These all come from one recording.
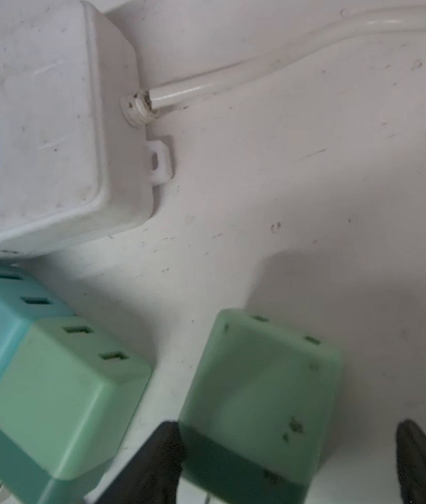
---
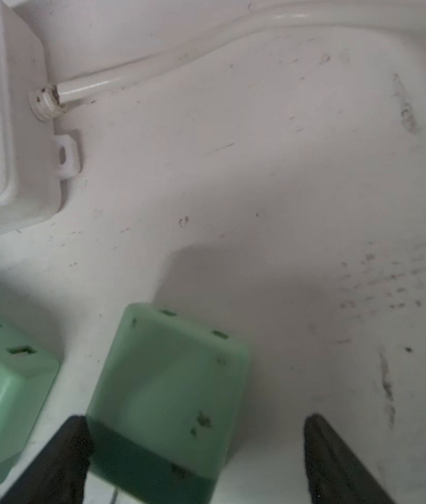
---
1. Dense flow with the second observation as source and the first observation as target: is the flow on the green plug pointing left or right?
right
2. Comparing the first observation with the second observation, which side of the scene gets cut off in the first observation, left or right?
right
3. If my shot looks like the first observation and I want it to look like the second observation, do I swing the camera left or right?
right
